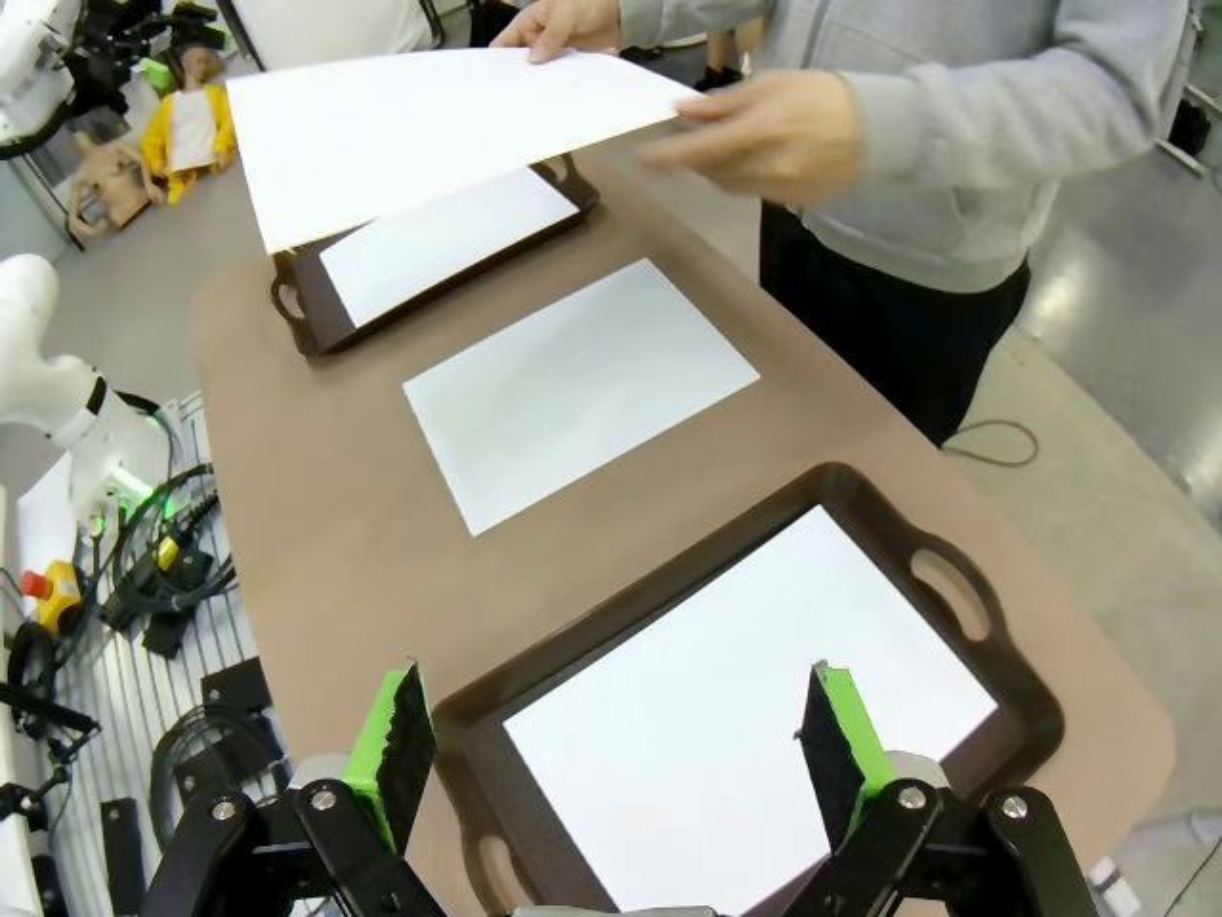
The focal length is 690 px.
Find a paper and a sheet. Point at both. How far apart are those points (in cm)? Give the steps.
Paper: pixel (596, 373), depth ≈ 65.4 cm
Sheet: pixel (405, 253), depth ≈ 80.3 cm
Difference across the image ≈ 30.3 cm
Depth difference = 80.3 - 65.4 = 14.9 cm
Straight-line distance = sqrt(difference across the image^2 + depth difference^2) = sqrt(30.3^2 + 14.9^2) = 33.8 cm
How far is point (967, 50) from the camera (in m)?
0.441
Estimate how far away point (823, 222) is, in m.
0.710
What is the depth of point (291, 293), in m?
0.811
